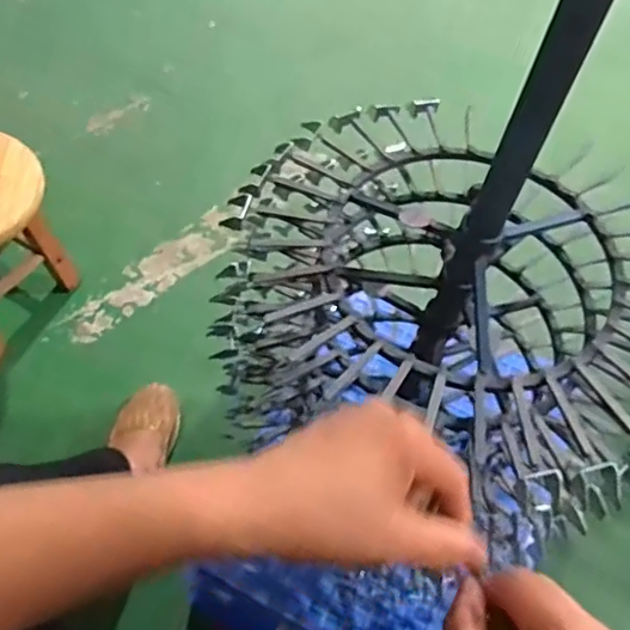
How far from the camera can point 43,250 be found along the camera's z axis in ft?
3.43

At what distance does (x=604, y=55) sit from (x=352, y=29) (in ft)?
2.12

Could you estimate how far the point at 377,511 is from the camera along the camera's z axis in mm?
312

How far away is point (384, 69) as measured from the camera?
1.53m

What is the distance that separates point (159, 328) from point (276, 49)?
76.4 centimetres

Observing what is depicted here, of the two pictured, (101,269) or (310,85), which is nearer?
(101,269)

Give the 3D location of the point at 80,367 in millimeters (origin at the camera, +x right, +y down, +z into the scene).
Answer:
(-370, 81, 1086)

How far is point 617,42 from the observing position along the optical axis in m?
1.68

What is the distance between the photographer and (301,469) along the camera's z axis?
0.32 m

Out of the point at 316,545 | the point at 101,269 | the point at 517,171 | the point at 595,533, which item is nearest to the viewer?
the point at 316,545

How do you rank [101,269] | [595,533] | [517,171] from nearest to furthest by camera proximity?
[517,171]
[595,533]
[101,269]

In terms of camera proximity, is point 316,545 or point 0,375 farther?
point 0,375

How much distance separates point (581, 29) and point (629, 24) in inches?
62.62

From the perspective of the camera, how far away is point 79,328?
1100 millimetres

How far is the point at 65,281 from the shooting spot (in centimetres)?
110.6

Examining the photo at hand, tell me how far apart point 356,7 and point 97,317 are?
0.99 m

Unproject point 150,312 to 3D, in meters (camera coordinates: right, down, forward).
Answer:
(-0.271, -0.005, 1.126)

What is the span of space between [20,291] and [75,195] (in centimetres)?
22.2

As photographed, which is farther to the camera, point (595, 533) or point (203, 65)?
point (203, 65)

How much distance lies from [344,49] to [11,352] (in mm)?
977

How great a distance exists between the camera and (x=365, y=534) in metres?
0.31

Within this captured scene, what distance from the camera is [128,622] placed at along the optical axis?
852mm

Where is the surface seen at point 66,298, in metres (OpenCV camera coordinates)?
(-0.405, -0.029, 1.114)
